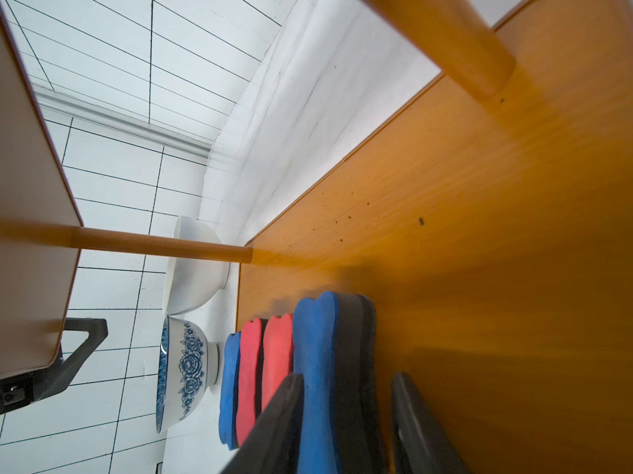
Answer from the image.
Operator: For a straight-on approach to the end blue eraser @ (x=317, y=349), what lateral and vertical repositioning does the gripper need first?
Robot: Left by 1.2 centimetres, up by 0.3 centimetres.
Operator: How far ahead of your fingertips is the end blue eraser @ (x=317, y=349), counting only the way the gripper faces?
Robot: 1.4 centimetres.
